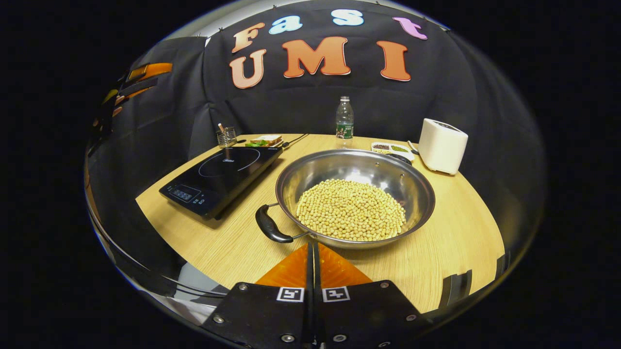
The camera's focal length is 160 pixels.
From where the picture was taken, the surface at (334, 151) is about 34.7 cm away.
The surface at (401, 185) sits 28.2 cm from the camera.
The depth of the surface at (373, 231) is 21.6 cm.
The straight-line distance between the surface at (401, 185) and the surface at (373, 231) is 13.6 cm.
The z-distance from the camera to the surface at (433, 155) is 35.1 cm.
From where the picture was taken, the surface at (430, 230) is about 20.9 cm away.
